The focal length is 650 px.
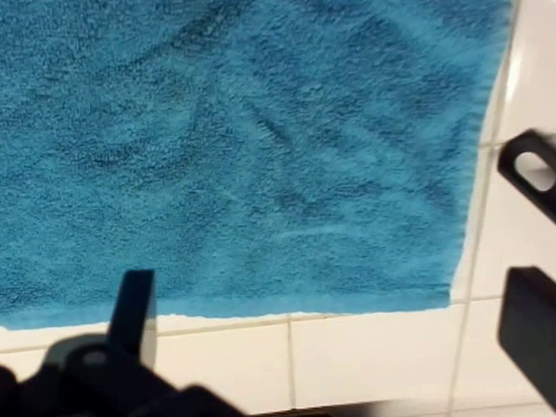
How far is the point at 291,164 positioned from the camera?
33.5 centimetres

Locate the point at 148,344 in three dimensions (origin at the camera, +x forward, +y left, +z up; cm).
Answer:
(13.8, 2.8, -2.9)

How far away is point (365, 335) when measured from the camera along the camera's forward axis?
1.401 feet

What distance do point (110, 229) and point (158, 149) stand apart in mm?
57

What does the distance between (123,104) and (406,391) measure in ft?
0.946

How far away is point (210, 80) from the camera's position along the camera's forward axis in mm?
305

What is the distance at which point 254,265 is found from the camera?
37.0 centimetres

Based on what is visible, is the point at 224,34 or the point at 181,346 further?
the point at 181,346

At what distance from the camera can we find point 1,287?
365mm

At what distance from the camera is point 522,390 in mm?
477

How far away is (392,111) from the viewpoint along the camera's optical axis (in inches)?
12.72

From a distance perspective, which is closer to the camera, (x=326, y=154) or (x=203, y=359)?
(x=326, y=154)

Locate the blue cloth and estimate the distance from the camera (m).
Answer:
(186, 110), 0.312 m

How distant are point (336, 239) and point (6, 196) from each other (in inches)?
7.12

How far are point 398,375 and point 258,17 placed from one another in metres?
0.274

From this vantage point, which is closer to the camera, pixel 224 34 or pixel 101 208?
pixel 224 34

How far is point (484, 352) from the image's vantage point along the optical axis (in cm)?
44.8

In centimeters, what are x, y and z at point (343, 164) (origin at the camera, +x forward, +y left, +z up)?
(33.9, -3.3, 2.2)
